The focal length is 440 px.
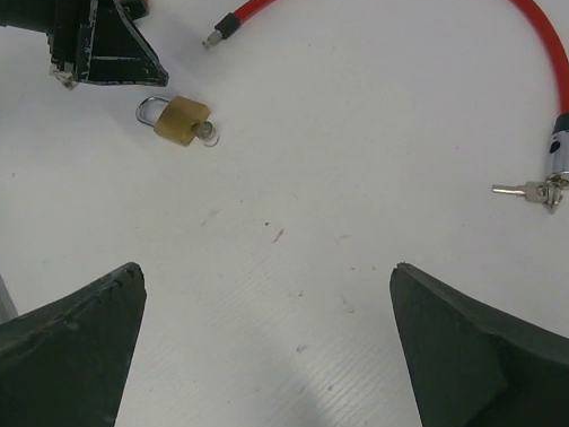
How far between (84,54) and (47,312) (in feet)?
1.00

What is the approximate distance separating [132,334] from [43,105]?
486mm

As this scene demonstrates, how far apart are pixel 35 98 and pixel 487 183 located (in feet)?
1.68

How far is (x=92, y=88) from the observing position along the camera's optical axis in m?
0.52

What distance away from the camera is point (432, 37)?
17.47 inches

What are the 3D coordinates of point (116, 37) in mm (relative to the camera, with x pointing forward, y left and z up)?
(359, 138, 145)

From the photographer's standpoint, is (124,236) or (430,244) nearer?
(430,244)

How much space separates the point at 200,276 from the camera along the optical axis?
0.38 metres

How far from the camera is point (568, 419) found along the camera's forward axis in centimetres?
6.2

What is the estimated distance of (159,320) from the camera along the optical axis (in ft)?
1.22

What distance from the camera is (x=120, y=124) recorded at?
1.574 ft

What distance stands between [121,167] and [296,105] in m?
0.19

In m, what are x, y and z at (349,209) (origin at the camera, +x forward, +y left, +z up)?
(0.381, -0.056, 0.003)

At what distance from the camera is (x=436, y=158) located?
0.39 m

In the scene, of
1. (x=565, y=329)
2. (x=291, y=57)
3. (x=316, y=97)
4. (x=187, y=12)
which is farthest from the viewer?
(x=187, y=12)

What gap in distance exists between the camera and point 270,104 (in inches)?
17.66

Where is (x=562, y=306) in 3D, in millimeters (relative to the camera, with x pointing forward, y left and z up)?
(315, -199, -67)

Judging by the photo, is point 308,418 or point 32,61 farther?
point 32,61

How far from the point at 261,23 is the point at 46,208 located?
31.1 centimetres

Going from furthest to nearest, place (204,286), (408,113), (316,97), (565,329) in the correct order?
1. (316,97)
2. (408,113)
3. (204,286)
4. (565,329)

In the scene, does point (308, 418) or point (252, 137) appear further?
point (252, 137)

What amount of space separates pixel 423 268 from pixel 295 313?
4.23 inches

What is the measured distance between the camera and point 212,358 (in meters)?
0.35
